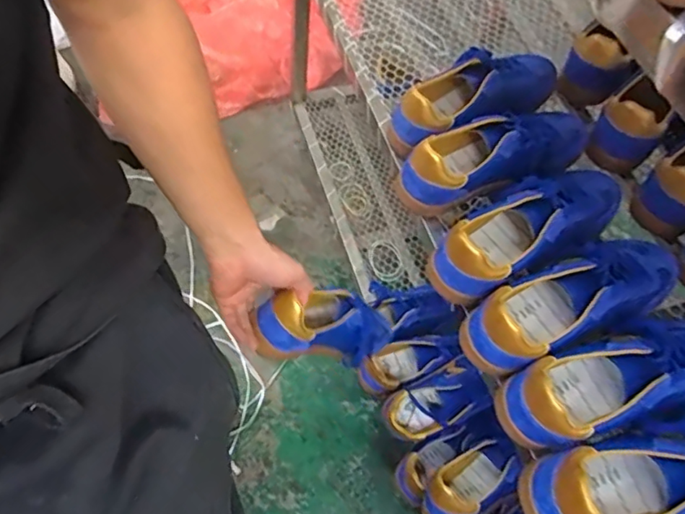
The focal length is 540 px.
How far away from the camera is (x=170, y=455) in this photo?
32.9cm

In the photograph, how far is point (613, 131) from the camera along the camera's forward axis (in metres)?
0.68

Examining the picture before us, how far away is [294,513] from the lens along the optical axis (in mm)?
934

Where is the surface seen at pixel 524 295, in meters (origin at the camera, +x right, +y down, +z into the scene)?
(0.195, 0.042, 0.595)

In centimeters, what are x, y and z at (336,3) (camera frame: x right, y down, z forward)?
(-1.0, -38.9, 83.5)

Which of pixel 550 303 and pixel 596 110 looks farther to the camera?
pixel 596 110

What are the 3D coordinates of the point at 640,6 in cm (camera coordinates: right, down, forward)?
(15.8, -13.4, 29.8)

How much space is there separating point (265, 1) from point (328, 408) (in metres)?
1.11

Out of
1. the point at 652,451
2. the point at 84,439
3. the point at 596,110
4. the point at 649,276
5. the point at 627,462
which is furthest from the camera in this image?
the point at 596,110

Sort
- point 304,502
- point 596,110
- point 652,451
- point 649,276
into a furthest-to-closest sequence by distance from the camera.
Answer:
1. point 304,502
2. point 596,110
3. point 649,276
4. point 652,451

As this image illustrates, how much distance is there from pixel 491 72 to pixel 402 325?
1.345ft

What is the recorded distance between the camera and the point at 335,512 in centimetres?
94.2

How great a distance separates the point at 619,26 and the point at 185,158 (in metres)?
0.32

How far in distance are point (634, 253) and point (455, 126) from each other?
0.24 meters

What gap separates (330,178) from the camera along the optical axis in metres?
1.12

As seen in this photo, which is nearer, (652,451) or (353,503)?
(652,451)

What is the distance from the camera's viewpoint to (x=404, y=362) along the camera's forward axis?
3.031 feet

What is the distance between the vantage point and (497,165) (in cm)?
61.8

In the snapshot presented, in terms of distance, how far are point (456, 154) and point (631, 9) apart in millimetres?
381

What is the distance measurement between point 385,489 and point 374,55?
728 mm

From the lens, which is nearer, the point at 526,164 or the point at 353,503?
the point at 526,164

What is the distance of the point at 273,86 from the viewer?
1387 millimetres

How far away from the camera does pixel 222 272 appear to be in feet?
1.76
